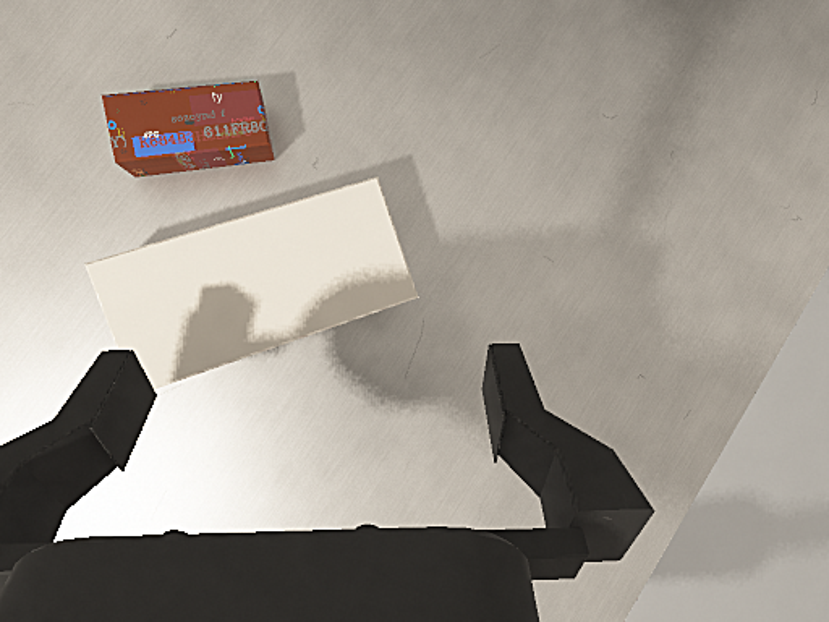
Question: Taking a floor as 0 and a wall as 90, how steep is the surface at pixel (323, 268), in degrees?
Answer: 0

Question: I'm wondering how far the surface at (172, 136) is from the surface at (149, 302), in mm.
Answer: 58

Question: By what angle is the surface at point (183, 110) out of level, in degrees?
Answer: 0

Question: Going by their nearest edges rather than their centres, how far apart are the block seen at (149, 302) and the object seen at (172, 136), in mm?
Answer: 23

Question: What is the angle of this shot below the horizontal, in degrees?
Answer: 79

